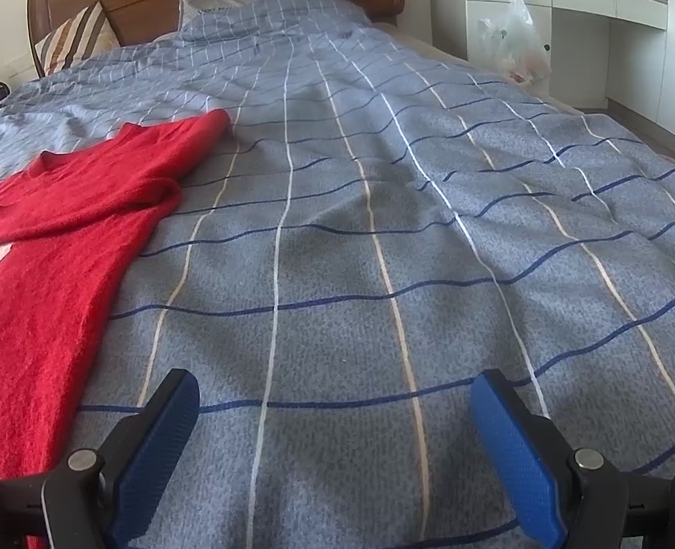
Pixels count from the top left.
Between pixel (x=160, y=197) and pixel (x=493, y=282), what's closest to the camera?
Should be pixel (x=493, y=282).
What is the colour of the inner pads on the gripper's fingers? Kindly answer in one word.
Blue
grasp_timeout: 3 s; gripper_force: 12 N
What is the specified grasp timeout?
The specified grasp timeout is 3 seconds.
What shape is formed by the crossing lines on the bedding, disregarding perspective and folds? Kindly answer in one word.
Rectangle
For this image, determine the depth of pixel (x=24, y=73). Measure in cm.
About 154.2 cm from the camera.
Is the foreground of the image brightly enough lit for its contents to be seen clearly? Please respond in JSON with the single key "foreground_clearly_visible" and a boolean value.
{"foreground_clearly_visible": true}
camera to pixel (x=597, y=288) distance pls
Measure in cm.
It's roughly 14.6 cm from the lens.
Which is farther away in this picture, the bed near (x=462, y=221) or pixel (x=438, y=526)?
The bed near (x=462, y=221), I'd say.
